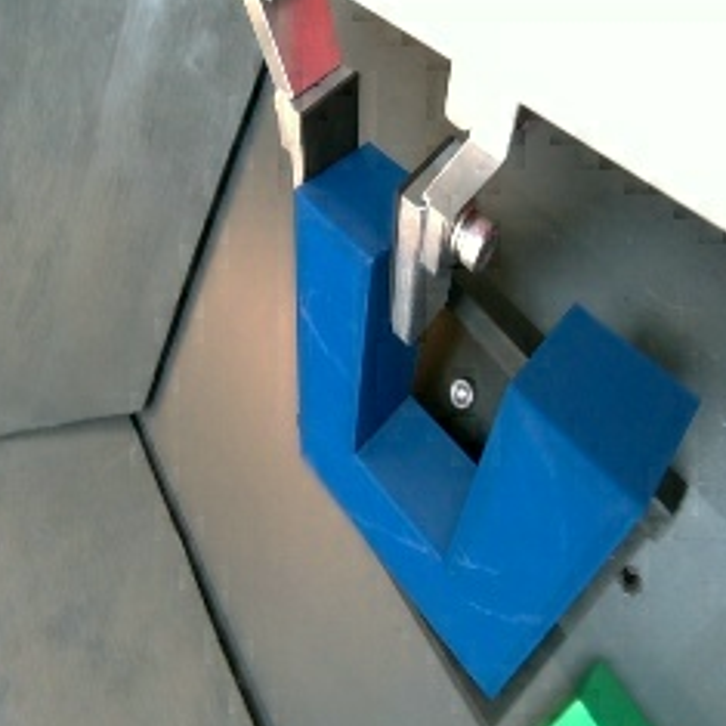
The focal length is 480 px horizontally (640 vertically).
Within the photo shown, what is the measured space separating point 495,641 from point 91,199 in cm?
31.2

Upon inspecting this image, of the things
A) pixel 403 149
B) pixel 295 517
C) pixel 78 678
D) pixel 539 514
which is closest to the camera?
pixel 539 514

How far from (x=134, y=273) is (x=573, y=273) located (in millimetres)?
278

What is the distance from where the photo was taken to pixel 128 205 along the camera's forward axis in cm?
31.2

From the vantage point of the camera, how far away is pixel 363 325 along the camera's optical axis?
0.441ft

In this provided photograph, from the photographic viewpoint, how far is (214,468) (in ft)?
1.042

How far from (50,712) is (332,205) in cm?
30.8

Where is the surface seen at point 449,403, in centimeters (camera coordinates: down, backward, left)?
(1.3, -20.8, -3.7)

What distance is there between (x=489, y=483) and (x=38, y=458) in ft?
1.235

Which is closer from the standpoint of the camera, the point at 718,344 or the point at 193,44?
the point at 718,344

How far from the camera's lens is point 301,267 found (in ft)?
0.478

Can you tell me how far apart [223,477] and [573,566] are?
246 mm

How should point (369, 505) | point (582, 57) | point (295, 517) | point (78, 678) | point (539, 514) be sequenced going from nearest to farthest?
point (582, 57), point (539, 514), point (369, 505), point (295, 517), point (78, 678)

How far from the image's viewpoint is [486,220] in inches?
4.32

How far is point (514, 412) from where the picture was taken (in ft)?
0.354

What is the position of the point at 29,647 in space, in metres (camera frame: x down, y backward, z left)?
(0.140, -0.302, 0.218)

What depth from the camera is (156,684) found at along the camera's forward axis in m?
0.291

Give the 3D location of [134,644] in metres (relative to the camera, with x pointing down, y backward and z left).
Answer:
(0.136, -0.301, 0.147)

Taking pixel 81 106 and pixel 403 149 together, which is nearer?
pixel 403 149

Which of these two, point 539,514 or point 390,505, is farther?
point 390,505

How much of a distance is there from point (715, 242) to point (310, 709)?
247mm

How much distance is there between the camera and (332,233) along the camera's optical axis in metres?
0.129

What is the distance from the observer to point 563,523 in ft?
0.352
